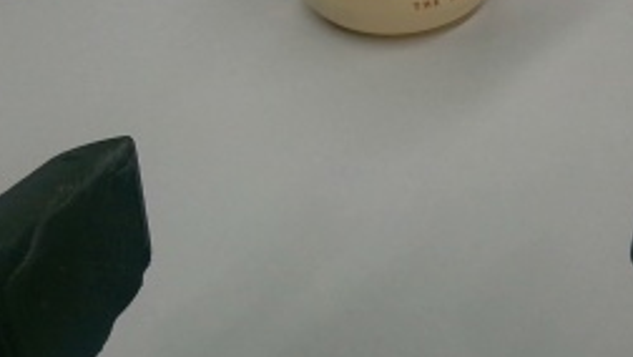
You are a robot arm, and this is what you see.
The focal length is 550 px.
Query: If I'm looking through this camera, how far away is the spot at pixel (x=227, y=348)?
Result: The spot at pixel (x=227, y=348) sits 173 millimeters from the camera.
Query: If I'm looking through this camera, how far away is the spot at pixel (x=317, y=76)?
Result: The spot at pixel (x=317, y=76) sits 254 millimeters from the camera.
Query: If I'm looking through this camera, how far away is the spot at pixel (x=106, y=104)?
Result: The spot at pixel (x=106, y=104) sits 262 millimeters from the camera.
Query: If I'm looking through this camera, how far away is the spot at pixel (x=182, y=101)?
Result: The spot at pixel (x=182, y=101) sits 255 millimeters from the camera.
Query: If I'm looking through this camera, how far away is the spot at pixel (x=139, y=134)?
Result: The spot at pixel (x=139, y=134) sits 245 millimeters from the camera.
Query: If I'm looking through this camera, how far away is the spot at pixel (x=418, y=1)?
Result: The spot at pixel (x=418, y=1) sits 241 millimeters from the camera.
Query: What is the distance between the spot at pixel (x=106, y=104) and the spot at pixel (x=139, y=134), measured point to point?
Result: The Euclidean distance from the spot at pixel (x=106, y=104) to the spot at pixel (x=139, y=134) measures 31 millimeters.
